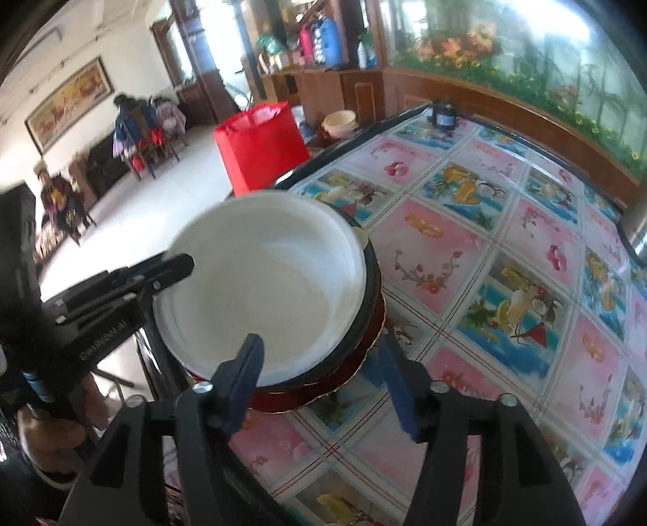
Distance of the surface at (x=387, y=273) from the lens?
Answer: About 10.3 inches.
Which object has the greater depth, the surface at (x=508, y=195) or the surface at (x=306, y=487)?
Answer: I'd go with the surface at (x=508, y=195).
Camera distance of the surface at (x=397, y=246)?
Answer: Maybe 11.0 inches.
Give me the depth of the surface at (x=336, y=384).
Answer: About 6.3 inches.
distance camera the surface at (x=232, y=239)
Answer: Around 7.7 inches.
For this image, determine the depth of the surface at (x=271, y=434).
Answer: 7.2 inches.
